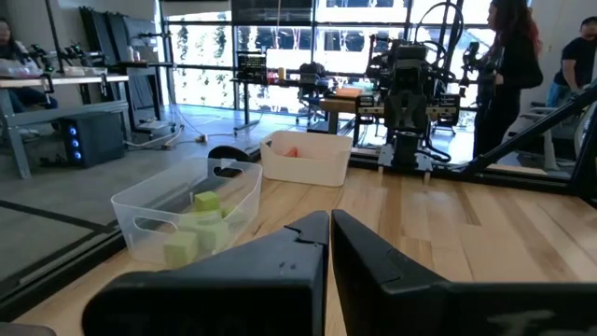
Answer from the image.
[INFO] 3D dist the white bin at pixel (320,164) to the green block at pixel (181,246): 13.3 inches.
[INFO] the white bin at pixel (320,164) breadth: 7.2 inches.
